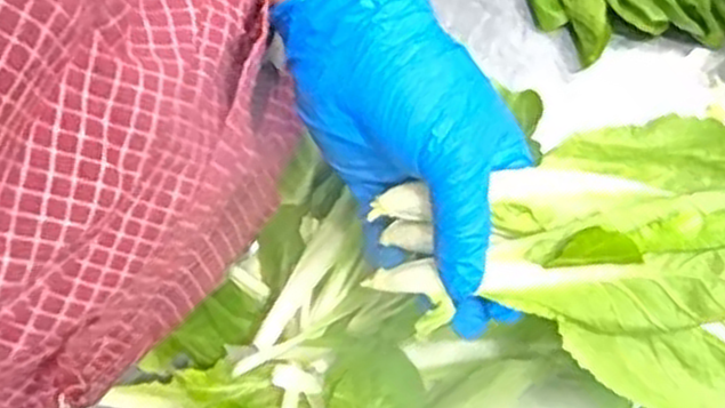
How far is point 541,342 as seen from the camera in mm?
476

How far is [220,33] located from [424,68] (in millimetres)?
78

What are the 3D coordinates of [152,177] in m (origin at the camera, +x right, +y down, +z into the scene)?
(-0.068, -0.009, 0.307)

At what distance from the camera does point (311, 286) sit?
0.493 meters

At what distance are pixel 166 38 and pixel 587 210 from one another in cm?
17.9

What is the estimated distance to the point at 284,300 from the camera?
0.488 m

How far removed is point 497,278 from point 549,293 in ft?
0.073

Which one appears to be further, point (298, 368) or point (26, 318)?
point (298, 368)

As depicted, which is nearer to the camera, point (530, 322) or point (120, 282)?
point (120, 282)

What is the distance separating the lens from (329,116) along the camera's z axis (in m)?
0.374

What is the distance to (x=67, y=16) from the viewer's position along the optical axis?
0.223 meters

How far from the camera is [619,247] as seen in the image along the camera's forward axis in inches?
13.76

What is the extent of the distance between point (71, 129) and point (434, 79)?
14.6 centimetres

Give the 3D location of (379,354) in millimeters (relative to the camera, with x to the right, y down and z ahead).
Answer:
(9, 79, 482)

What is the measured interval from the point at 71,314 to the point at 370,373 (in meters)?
0.211

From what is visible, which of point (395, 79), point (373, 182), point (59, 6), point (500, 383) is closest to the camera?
point (59, 6)

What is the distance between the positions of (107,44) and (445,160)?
0.137 metres

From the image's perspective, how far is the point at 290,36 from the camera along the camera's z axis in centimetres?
36.7

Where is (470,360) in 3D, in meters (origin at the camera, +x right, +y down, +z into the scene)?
(0.058, 0.083, 0.483)

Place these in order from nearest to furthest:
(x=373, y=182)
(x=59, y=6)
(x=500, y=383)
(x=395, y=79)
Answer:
(x=59, y=6), (x=395, y=79), (x=373, y=182), (x=500, y=383)

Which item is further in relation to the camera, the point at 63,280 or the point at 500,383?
the point at 500,383

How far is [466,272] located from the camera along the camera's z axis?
0.362 meters

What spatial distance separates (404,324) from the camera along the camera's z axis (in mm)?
497
